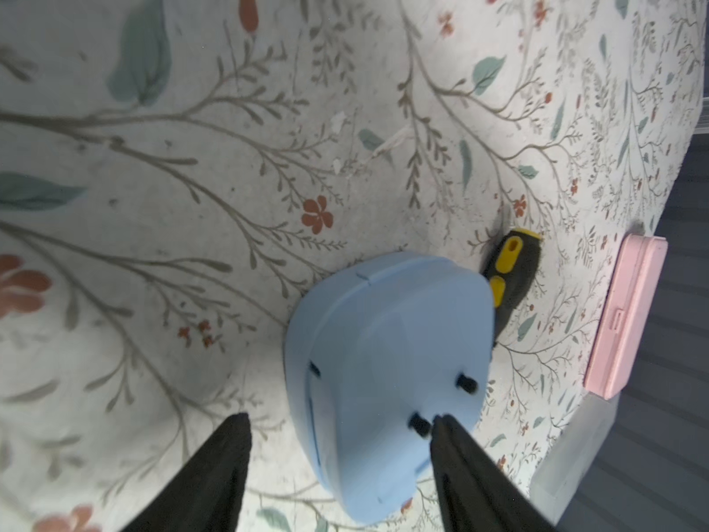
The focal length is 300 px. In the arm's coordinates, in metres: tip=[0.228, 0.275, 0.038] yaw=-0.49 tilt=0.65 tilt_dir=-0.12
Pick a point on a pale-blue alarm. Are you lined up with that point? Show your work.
Pale-blue alarm: at (387, 350)
Where the gripper would land if lowered vertically: (340, 423)
Gap right in the image ≈ 0.017 m
Gap up in the image ≈ 0.021 m
Image right, in the arm's axes = (cos(yaw), sin(yaw)) = (cos(-0.49), sin(-0.49)) = (0.882, -0.471)
Image up, in the arm's axes = (-sin(yaw), cos(yaw)) = (0.471, 0.882)
Move = gap right * image right + gap up * image up = 0.017 * (0.882, -0.471) + 0.021 * (0.471, 0.882) = (0.025, 0.011) m
Goal = tip + move = (0.228, 0.275) + (0.025, 0.011) = (0.253, 0.286) m
Distance to move = sqrt(0.025^2 + 0.011^2) = 0.027 m
Lined up (within 0.02 m)? 0.027 >= 0.02, so no
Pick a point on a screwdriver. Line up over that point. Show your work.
Screwdriver: at (509, 267)
Where the gripper would land if lowered vertically: (340, 423)
Gap right in the image ≈ 0.141 m
Gap up in the image ≈ 0.025 m
Image right, in the arm's axes = (cos(yaw), sin(yaw)) = (cos(-0.49), sin(-0.49)) = (0.882, -0.471)
Image up, in the arm's axes = (-sin(yaw), cos(yaw)) = (0.471, 0.882)
Move = gap right * image right + gap up * image up = 0.141 * (0.882, -0.471) + 0.025 * (0.471, 0.882) = (0.136, -0.044) m
Goal = tip + move = (0.228, 0.275) + (0.136, -0.044) = (0.364, 0.231) m
Distance to move = sqrt(0.136^2 + (-0.044)^2) = 0.143 m
Lined up to begin with (within 0.02 m)? 0.143 >= 0.02, so no
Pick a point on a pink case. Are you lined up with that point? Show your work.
Pink case: at (627, 318)
Where the gripper would land if lowered vertically: (340, 423)
Gap right in the image ≈ 0.430 m
Gap up in the image ≈ -0.075 m, after correcting for the viewing angle (in raw pixels, the point is above the landing spot)
Image right, in the arm's axes = (cos(yaw), sin(yaw)) = (cos(-0.49), sin(-0.49)) = (0.882, -0.471)
Image up, in the arm's axes = (-sin(yaw), cos(yaw)) = (0.471, 0.882)
Move = gap right * image right + gap up * image up = 0.430 * (0.882, -0.471) + (-0.075) * (0.471, 0.882) = (0.344, -0.269) m
Goal = tip + move = (0.228, 0.275) + (0.344, -0.269) = (0.572, 0.006) m
Distance to move = sqrt(0.344^2 + (-0.269)^2) = 0.437 m
Lined up (within 0.02 m)? 0.437 >= 0.02, so no
